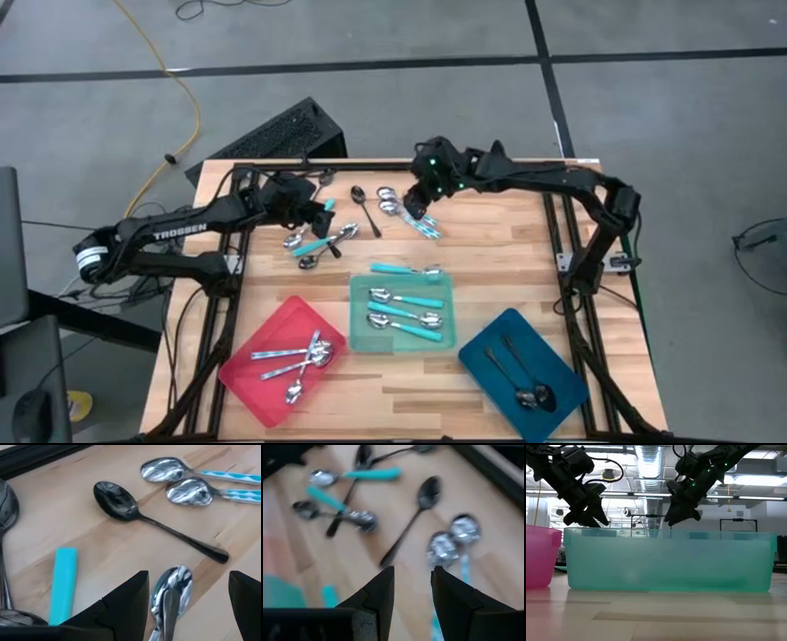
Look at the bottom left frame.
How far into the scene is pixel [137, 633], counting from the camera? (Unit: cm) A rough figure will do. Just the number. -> 8
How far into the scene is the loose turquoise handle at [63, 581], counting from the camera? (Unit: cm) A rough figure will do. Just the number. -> 21
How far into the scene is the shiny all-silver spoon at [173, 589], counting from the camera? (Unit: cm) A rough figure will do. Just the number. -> 22
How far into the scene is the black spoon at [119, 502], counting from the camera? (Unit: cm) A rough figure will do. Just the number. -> 25
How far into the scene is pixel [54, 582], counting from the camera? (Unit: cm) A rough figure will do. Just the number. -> 21
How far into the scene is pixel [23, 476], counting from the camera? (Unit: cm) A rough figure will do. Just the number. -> 27
